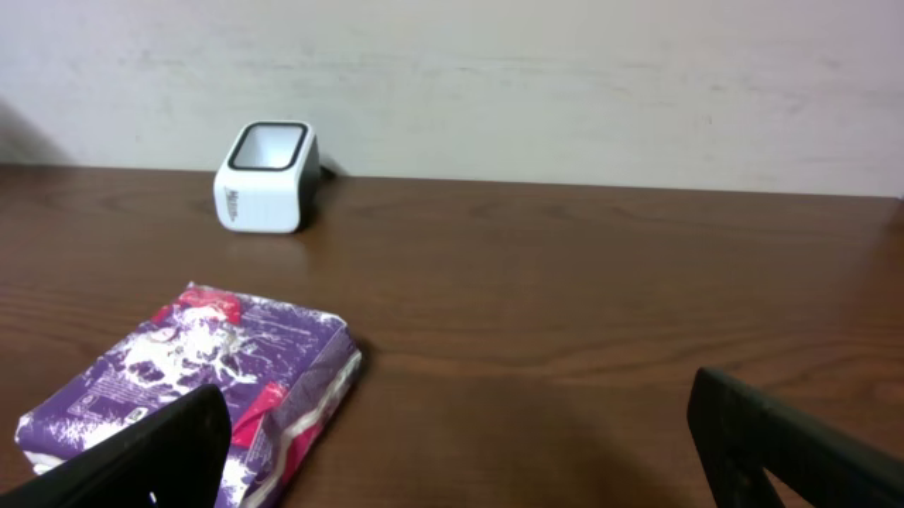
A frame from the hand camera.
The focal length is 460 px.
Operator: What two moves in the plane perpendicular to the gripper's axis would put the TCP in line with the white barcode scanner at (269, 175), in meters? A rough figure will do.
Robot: left: 0.18 meters and down: 0.05 meters
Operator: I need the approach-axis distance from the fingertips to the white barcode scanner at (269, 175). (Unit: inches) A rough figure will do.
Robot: 15 inches
